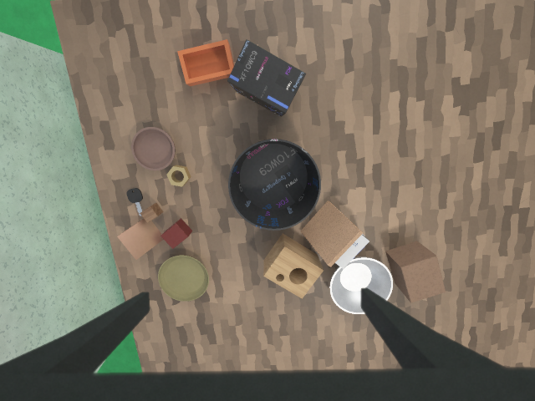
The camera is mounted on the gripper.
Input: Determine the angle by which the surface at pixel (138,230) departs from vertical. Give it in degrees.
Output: 47
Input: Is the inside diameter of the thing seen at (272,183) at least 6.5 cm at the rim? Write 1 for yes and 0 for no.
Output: 1
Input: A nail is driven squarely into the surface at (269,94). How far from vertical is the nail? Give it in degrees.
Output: 0
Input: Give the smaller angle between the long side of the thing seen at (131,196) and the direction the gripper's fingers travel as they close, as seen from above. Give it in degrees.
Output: 79
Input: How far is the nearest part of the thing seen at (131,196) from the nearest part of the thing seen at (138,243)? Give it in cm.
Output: 0.6
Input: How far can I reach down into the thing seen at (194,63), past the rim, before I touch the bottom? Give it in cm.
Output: 2.0
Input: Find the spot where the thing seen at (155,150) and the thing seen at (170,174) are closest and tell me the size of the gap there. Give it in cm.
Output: 0.6
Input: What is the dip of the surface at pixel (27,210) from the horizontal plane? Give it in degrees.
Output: 90
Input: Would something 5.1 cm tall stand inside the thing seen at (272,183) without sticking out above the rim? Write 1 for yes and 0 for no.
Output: 1
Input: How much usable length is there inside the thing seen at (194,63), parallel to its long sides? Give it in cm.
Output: 6.4
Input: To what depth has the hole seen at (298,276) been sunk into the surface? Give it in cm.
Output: 5.0
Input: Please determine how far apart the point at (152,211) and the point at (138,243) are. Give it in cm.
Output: 6.5
